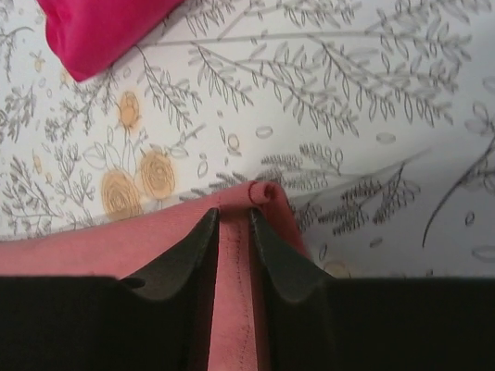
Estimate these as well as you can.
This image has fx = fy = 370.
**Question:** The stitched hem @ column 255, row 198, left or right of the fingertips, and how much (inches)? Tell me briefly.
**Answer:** Approximately 0.3 inches to the right.

